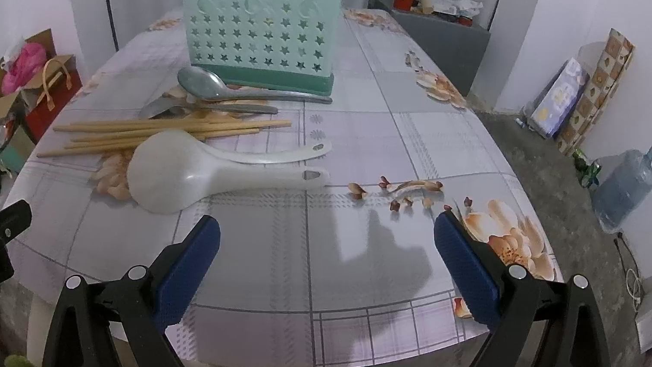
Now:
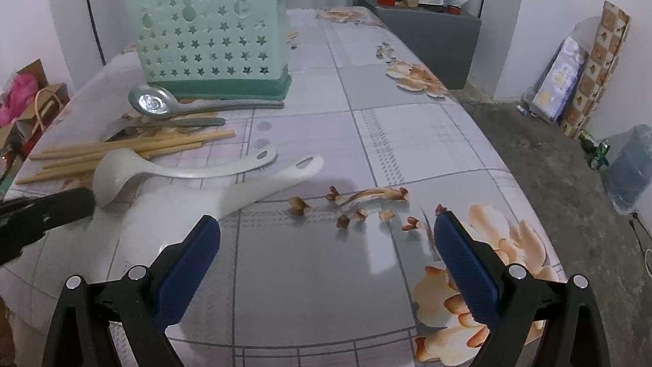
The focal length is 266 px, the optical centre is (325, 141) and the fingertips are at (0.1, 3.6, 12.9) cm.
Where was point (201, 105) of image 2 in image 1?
[250, 92]
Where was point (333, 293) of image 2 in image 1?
[391, 263]
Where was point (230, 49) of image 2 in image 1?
[287, 44]
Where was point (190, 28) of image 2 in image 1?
[249, 18]
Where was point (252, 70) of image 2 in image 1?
[305, 66]
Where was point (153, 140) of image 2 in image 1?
[206, 122]
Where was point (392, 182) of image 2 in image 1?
[430, 176]
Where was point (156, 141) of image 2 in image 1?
[209, 124]
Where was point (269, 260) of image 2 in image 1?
[337, 236]
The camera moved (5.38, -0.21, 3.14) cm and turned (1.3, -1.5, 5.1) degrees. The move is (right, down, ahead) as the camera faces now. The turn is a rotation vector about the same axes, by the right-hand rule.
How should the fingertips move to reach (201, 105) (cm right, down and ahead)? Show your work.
Match in image 1: (250, 92)
Lens distortion: too large to triangulate
Estimated depth: about 26.7 cm
Right of the camera: about -13.5 cm
Down from the camera: about -4.0 cm
Offset = (right, down, depth) - fingertips = (-13.5, -4.0, 26.7) - (0.1, 3.6, 12.9) = (-13.6, -7.6, 13.8) cm
Is that point where the fingertips would close? no
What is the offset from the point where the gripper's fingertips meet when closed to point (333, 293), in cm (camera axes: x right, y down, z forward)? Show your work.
Match in image 1: (391, 263)
Lens distortion: too large to triangulate
Estimated depth: about 13.2 cm
Right of the camera: about 0.5 cm
Down from the camera: about 8.6 cm
Offset = (right, down, depth) - fingertips = (0.5, 8.6, 13.2) - (0.1, 3.6, 12.9) = (0.4, 5.0, 0.3) cm
Is that point where the fingertips would close? no
